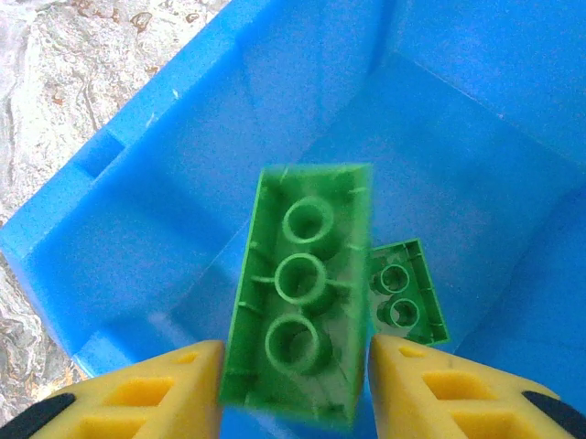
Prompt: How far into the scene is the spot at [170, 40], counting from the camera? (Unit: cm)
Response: about 23.2 cm

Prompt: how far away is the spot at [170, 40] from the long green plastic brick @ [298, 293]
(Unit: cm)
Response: about 21.0 cm

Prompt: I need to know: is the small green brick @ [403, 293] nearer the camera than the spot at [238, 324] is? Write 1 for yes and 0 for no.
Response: 0

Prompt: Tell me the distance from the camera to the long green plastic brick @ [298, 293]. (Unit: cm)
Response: about 9.4 cm

